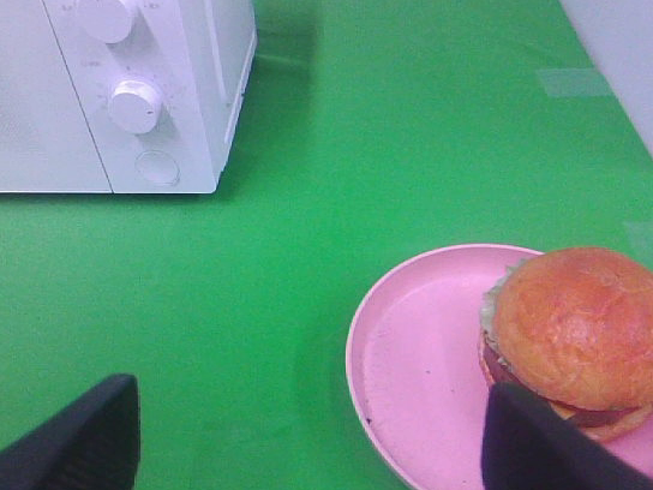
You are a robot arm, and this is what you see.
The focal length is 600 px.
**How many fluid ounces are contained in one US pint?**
16 US fluid ounces

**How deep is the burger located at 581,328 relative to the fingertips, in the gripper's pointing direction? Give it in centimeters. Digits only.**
17.3

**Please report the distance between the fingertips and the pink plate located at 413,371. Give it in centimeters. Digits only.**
29.7

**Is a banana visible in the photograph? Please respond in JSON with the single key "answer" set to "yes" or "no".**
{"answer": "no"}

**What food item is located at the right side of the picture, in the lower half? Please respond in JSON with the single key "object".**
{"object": "burger"}

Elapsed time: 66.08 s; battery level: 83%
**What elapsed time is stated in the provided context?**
66.08 s

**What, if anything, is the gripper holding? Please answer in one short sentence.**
The gripper does not appear to be holding anything.

